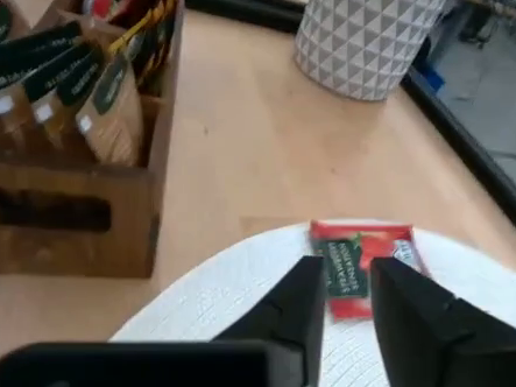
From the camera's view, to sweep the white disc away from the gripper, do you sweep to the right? No
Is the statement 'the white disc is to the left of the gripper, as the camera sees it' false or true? True
